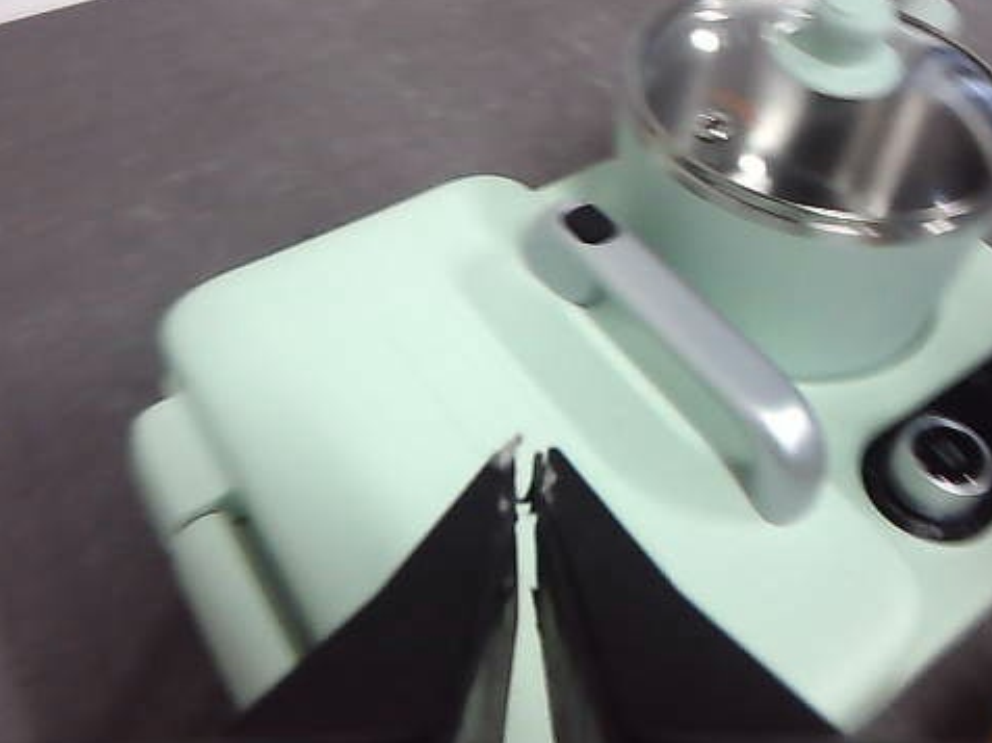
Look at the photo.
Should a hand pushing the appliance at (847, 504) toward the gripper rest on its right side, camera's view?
yes

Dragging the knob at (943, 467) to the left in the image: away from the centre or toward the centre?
toward the centre

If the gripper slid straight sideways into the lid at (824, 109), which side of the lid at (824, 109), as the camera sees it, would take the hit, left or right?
left

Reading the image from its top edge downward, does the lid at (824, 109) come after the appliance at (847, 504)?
no

